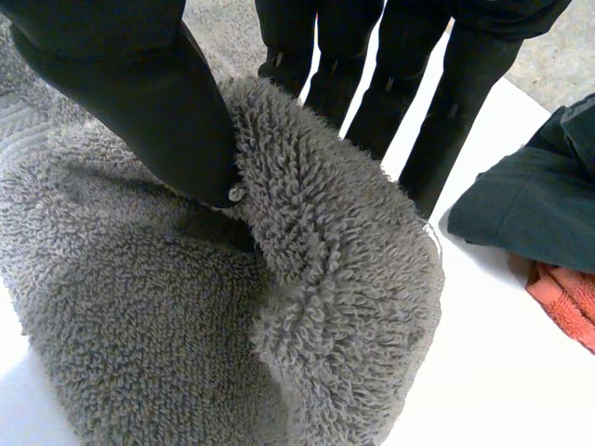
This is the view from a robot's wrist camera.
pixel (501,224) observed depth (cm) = 22.3
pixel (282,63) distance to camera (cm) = 12.6
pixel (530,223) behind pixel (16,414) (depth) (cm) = 9.8
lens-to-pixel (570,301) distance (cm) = 23.7
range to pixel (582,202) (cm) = 21.6
